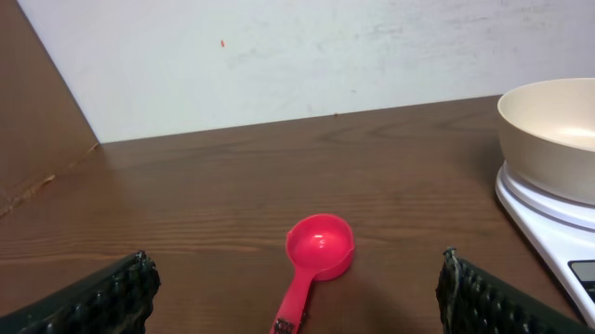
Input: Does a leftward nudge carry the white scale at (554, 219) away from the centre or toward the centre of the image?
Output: toward the centre
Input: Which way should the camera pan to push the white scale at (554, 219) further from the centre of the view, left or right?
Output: left
